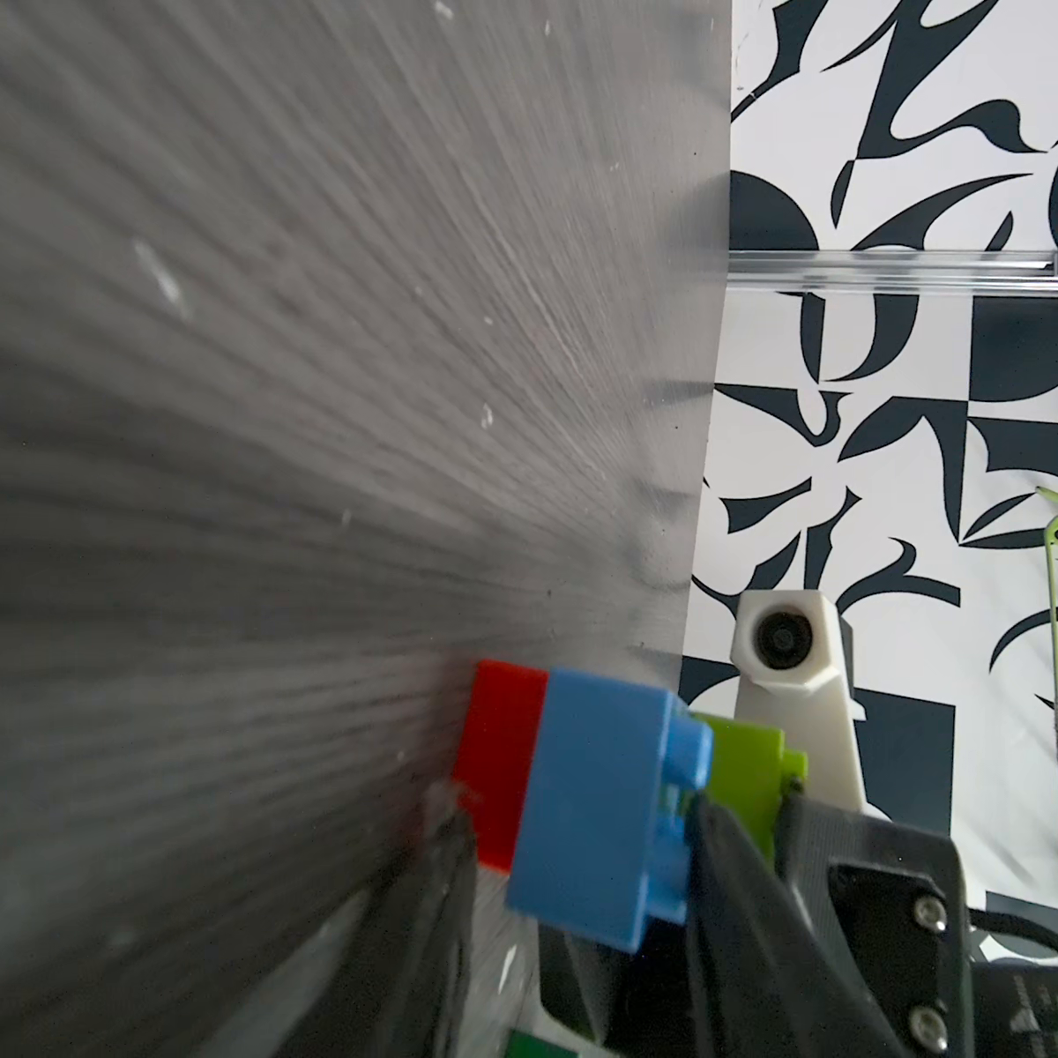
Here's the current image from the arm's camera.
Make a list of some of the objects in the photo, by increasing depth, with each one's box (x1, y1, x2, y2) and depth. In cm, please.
red toy block: [452, 659, 549, 874], 9.9 cm
lime green toy block: [692, 713, 808, 867], 12.8 cm

